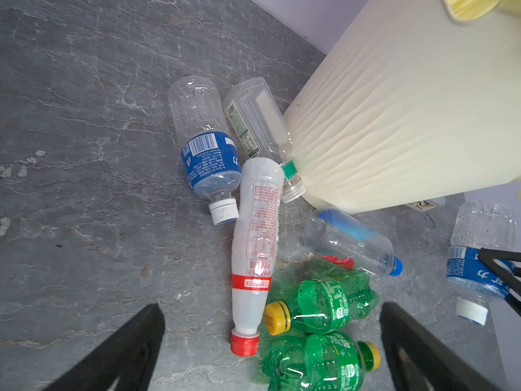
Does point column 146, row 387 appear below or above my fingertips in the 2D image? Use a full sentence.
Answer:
In the 2D image, point column 146, row 387 is below the fingertips.
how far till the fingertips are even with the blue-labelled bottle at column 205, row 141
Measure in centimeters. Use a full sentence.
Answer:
The remaining forward travel before the fingers are even with the blue-labelled bottle at column 205, row 141 is 17.5 centimeters.
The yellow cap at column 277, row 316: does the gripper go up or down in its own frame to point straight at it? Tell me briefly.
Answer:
Move down.
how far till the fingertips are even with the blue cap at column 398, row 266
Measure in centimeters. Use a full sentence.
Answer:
The remaining forward travel before the fingers are even with the blue cap at column 398, row 266 is 20.9 centimeters.
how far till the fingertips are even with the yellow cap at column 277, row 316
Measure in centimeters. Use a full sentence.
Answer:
The remaining forward travel before the fingers are even with the yellow cap at column 277, row 316 is 9.7 centimeters.
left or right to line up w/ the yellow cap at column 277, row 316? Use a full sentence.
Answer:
Relative to the gripper, the yellow cap at column 277, row 316 is on the right.
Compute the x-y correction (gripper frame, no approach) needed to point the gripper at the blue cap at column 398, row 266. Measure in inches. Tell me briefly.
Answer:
Move the gripper 8.7 inches right and 7.0 inches down.
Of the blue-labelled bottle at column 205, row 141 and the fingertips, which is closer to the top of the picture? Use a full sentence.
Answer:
The blue-labelled bottle at column 205, row 141 is nearer the top of the picture than the fingertips.
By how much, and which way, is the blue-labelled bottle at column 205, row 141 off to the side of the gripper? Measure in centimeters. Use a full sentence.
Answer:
To line the gripper up with the blue-labelled bottle at column 205, row 141, it needs to move 6.4 centimeters left.
